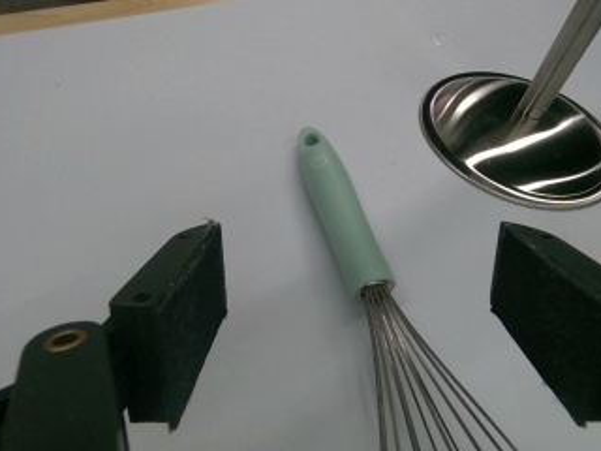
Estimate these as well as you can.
1. Edge to edge, how wide is the mint-green handle?
0.8in
2. how far away is the mint-green handle @ (365, 269) from the whisk @ (432, 416)
a) 0.9in
b) 1.6in
c) 2.7in
c
3. Checking: how far is the whisk from my camera right now?
a) 6.9in
b) 48.1in
c) 13.1in
d) 25.1in
a
